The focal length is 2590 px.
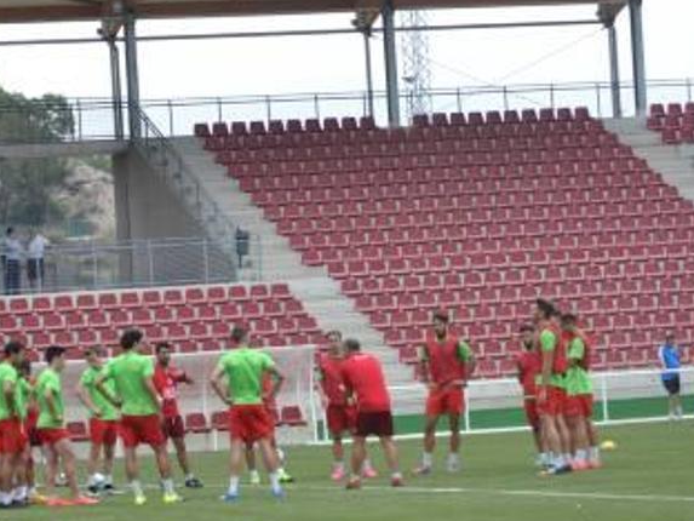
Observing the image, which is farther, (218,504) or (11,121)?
(11,121)

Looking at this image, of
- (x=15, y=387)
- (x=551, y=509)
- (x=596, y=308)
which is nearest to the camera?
(x=551, y=509)

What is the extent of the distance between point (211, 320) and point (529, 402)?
773 inches

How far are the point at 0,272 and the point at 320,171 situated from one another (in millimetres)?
7979

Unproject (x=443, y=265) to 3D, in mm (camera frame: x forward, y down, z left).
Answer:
(54118, 114, -2021)

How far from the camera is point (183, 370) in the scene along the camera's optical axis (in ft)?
142

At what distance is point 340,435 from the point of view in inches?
1248

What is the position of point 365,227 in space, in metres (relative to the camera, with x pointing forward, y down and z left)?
(55.27, -0.71, -0.39)

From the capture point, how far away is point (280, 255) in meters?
53.9

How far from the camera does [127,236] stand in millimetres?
57876

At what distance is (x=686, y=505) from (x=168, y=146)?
3480 centimetres

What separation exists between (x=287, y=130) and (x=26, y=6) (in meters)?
6.61

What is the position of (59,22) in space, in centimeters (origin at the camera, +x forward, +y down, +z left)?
(5683, -523, 631)

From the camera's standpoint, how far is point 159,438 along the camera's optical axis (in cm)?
2769

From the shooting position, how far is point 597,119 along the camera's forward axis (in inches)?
2394

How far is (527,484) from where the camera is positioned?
27475 millimetres

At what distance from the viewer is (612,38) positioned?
60.5 meters

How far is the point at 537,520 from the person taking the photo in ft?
71.2

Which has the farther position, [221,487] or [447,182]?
[447,182]

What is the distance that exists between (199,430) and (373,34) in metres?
17.2

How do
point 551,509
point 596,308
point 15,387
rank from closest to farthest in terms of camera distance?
point 551,509 → point 15,387 → point 596,308

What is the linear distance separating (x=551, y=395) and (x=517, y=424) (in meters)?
17.5

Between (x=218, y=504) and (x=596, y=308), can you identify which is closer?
(x=218, y=504)
